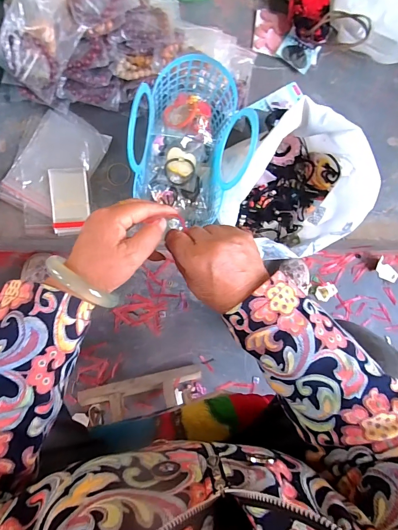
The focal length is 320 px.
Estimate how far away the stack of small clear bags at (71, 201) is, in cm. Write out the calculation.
Opposite edges: (66, 168), (73, 233)
True span ~ 12.0 cm
Span in the image = sqrt((73 - 66)**2 + (233 - 168)**2) = 65 px
Distance = focal length * true span / span in the image = 320 * 12.0 / 65 = 59.1 cm
